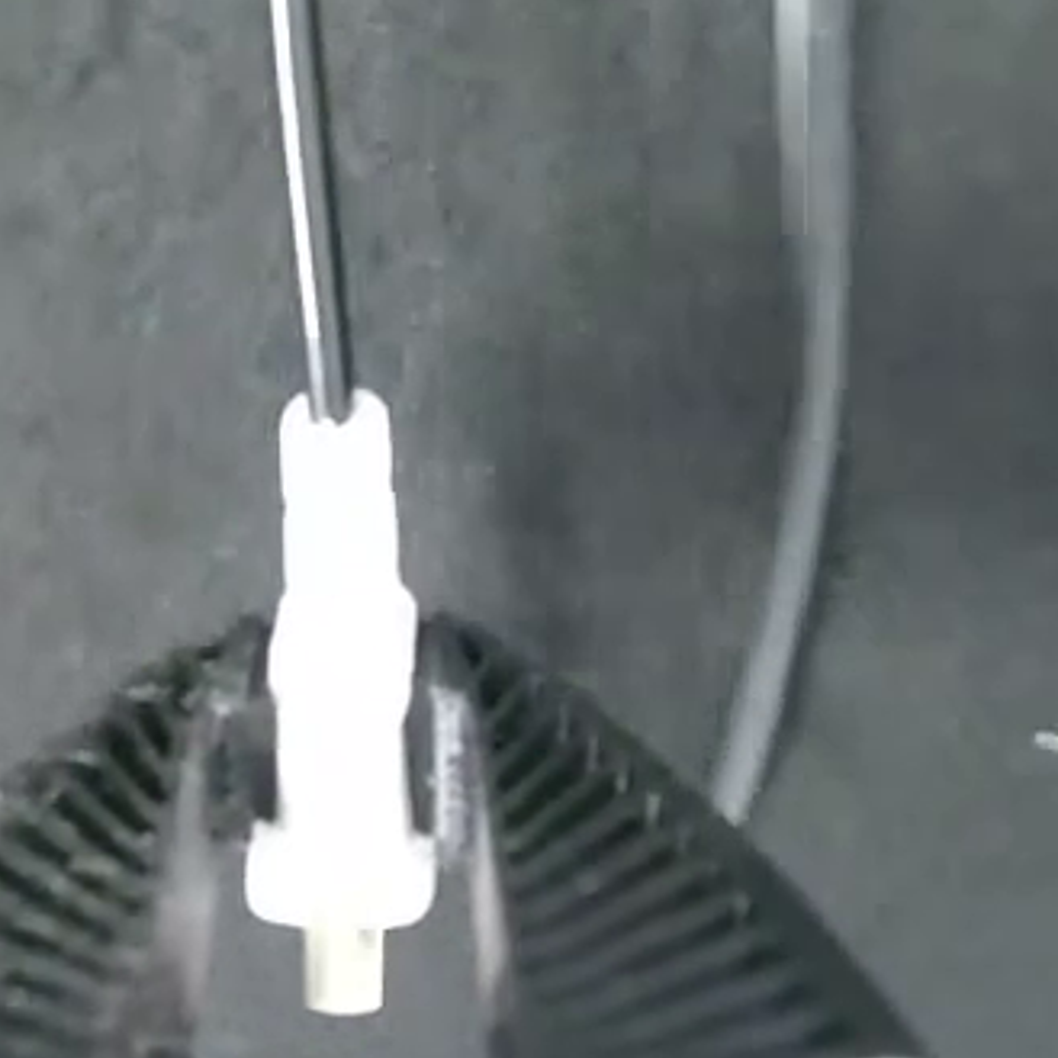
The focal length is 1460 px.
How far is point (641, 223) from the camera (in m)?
0.13
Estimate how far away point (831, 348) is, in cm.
13.3
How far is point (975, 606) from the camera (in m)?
0.15
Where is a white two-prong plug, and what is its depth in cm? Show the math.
Pixel: (336, 670)
Endpoints: (332, 1015), (376, 395)
Apparent size = √((376 − 332)² + (1015 − 395)²) = 622 px
True size ≈ 5.3 cm
Depth = focal length × true size ÷ apparent size = 1460 × 5.3 ÷ 622 = 12.4 cm
